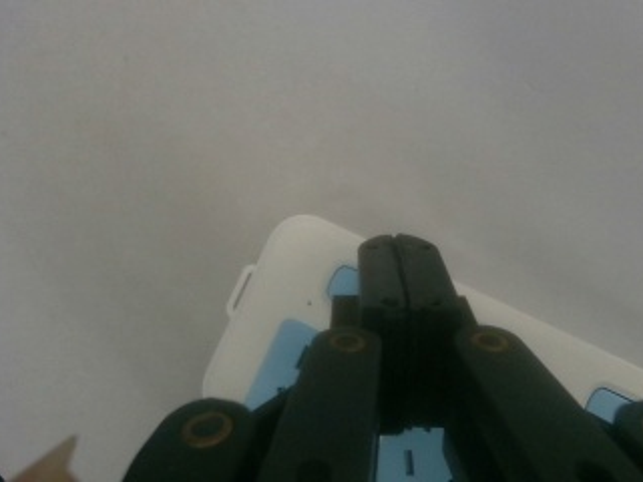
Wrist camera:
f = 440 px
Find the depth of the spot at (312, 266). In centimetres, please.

13.4 centimetres.

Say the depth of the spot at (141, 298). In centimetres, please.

17.1 centimetres.

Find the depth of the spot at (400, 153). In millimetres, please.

160 millimetres.

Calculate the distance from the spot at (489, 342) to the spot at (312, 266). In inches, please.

2.8 inches.

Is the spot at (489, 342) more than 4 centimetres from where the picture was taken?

Yes.

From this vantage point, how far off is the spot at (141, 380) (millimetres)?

170 millimetres.

